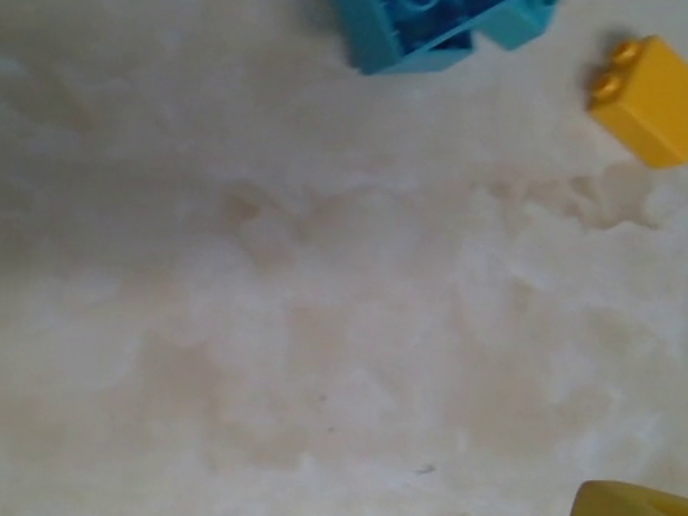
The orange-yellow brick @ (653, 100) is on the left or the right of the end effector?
right
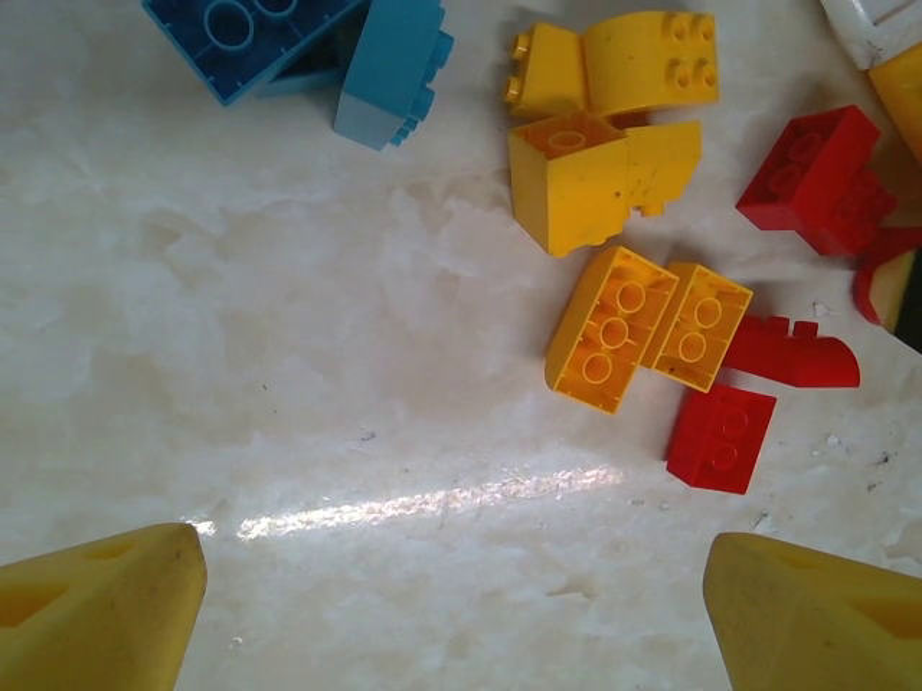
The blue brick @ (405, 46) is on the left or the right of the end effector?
left
